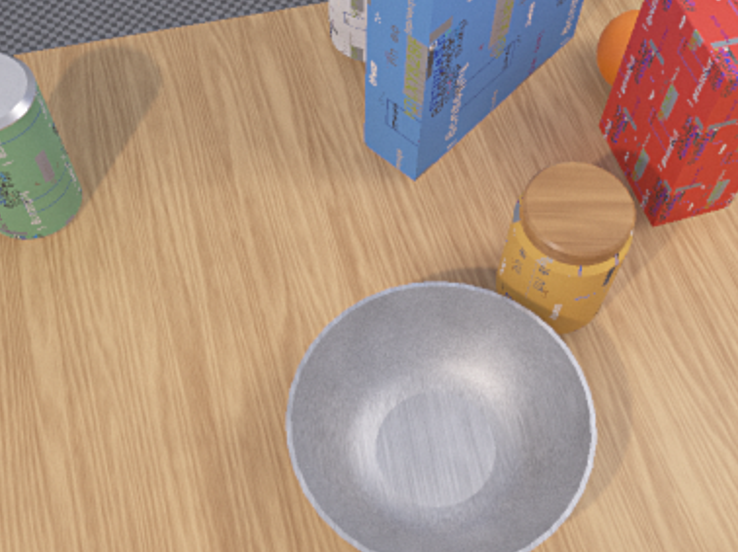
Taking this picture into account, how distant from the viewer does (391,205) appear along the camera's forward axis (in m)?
0.69

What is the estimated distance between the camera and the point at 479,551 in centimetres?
53.3

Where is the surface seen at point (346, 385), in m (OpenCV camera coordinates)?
(-0.014, 0.069, 0.595)

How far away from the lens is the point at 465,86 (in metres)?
0.66

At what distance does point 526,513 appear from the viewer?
0.55m

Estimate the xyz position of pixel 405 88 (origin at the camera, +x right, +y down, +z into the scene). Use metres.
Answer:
(0.025, -0.126, 0.627)

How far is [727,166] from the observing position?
63.8 cm

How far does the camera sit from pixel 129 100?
734mm

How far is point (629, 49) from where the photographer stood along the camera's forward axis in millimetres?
652

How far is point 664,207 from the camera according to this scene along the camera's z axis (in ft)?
2.17

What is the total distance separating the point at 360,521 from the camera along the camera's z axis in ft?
1.79

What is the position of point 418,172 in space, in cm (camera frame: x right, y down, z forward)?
(3.7, -7.7, 69.5)
